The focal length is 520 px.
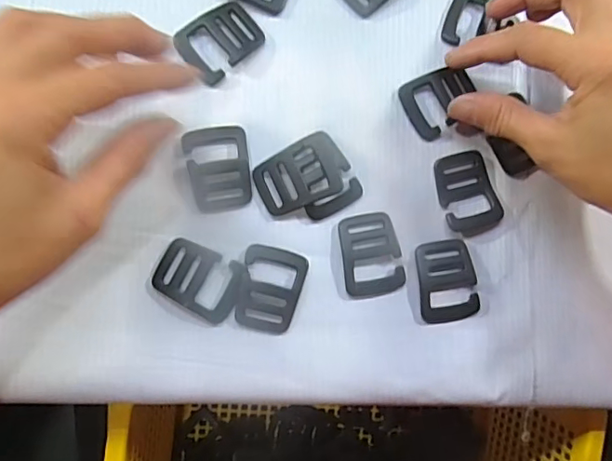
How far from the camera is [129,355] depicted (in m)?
0.259

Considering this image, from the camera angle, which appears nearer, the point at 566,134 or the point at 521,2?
the point at 566,134

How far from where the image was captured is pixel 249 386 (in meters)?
0.265

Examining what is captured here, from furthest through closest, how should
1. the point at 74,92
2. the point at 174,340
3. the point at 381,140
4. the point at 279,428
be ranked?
the point at 279,428, the point at 381,140, the point at 174,340, the point at 74,92

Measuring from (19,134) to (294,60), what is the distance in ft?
0.516

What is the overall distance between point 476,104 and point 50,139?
20.2cm

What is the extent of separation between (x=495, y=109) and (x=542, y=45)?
0.036 meters

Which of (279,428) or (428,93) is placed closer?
(428,93)

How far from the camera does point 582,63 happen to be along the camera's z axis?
236 mm

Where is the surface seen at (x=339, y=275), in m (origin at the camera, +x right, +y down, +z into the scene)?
(0.018, 0.024, 0.278)

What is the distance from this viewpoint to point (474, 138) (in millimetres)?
295

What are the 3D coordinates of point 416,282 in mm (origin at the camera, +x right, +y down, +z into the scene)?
(60, 29, 282)

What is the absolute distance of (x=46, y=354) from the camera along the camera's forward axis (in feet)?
0.827

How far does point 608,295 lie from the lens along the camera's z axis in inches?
11.63

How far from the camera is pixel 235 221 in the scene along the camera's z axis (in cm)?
27.3

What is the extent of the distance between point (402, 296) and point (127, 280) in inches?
5.67

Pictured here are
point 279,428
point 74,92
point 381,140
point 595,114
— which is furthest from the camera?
point 279,428

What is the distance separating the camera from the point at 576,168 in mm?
246

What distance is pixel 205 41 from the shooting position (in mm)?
283

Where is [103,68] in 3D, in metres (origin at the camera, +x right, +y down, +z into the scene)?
(-0.075, -0.060, 0.196)

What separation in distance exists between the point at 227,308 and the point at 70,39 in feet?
0.457

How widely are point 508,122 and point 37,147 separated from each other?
215 millimetres
